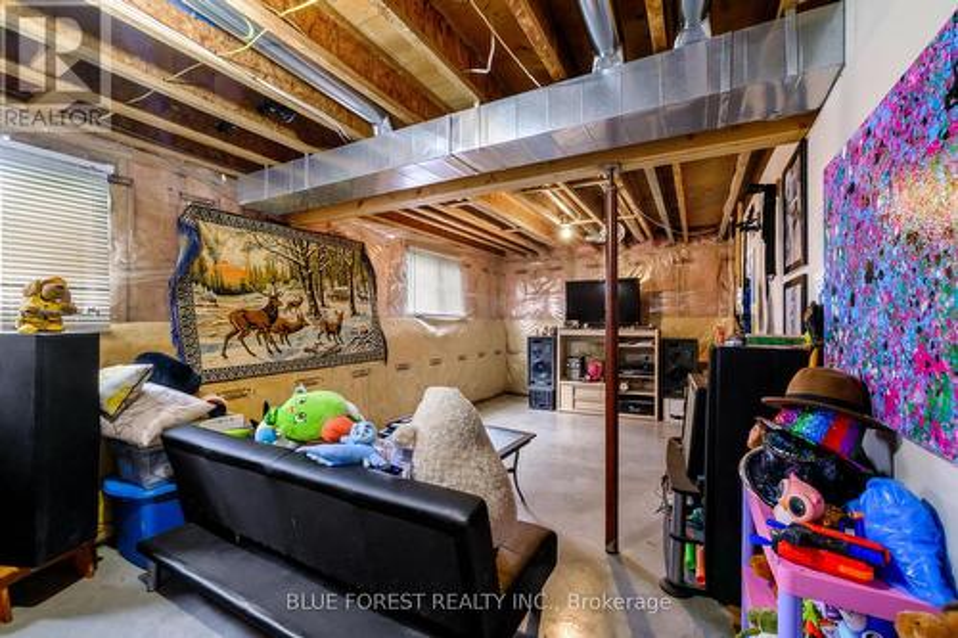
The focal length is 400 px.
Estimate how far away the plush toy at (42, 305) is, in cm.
193.1
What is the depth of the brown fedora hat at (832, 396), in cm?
115.5
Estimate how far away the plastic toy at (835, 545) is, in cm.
84.4
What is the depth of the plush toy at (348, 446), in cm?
141.7
